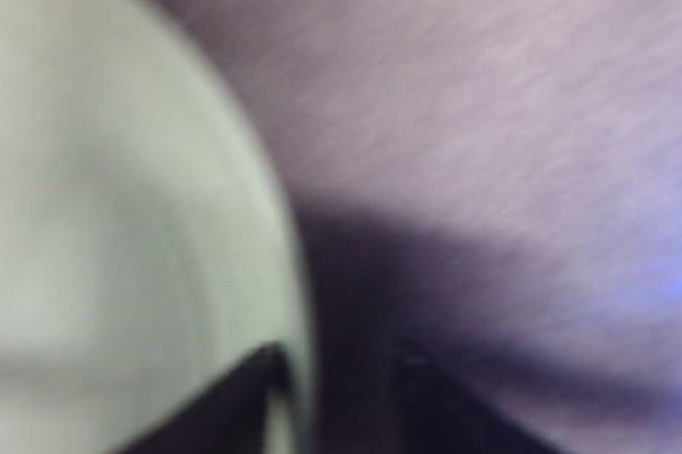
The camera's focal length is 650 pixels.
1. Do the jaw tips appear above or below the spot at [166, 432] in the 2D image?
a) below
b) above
b
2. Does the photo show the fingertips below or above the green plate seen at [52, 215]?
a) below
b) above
a
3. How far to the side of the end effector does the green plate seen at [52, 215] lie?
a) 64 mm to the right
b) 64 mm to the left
b
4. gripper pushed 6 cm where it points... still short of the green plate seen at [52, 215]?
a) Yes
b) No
b
